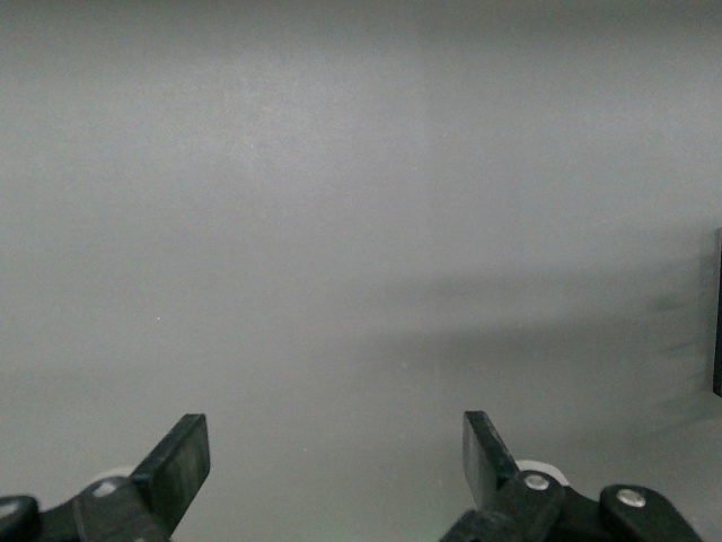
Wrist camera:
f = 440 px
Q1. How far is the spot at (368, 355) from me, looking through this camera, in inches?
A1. Estimated at 22.2 in.

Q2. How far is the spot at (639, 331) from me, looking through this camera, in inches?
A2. Estimated at 22.0 in.

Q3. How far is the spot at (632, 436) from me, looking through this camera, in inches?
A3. Estimated at 23.0 in.

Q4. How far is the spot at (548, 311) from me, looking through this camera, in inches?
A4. Estimated at 21.8 in.

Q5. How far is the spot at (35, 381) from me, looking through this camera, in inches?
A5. Estimated at 22.6 in.

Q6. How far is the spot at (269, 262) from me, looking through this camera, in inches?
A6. Estimated at 21.3 in.

